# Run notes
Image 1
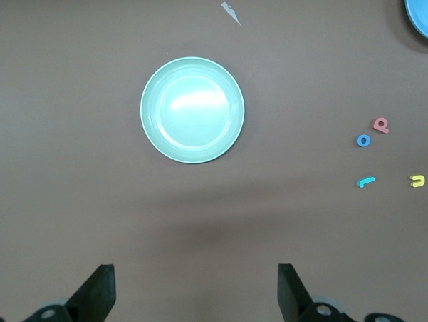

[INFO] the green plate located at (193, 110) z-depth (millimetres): 541
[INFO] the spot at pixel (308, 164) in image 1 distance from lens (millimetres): 554
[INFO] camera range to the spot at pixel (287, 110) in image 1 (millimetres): 543
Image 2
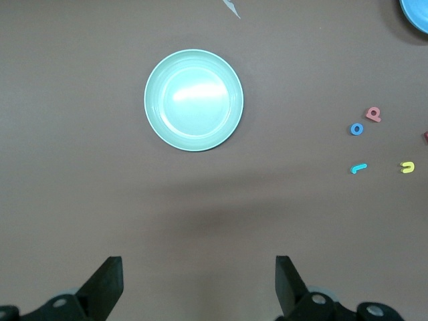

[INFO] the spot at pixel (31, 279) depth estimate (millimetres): 607
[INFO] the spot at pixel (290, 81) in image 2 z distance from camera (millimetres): 527
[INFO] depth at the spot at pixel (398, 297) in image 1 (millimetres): 581
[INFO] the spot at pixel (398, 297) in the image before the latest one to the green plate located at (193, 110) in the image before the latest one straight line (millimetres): 587
